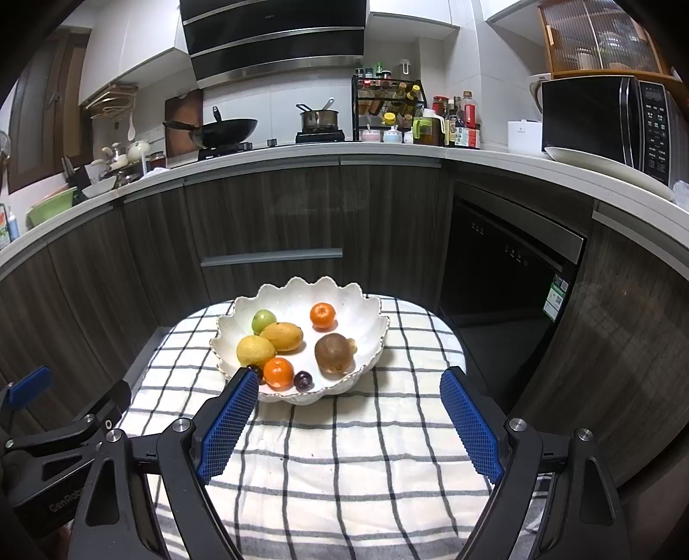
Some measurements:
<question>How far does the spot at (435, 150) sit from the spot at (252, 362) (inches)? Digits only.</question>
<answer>33.3</answer>
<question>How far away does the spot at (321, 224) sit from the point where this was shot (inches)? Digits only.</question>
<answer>36.6</answer>
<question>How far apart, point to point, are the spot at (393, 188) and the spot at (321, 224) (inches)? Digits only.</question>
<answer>11.4</answer>
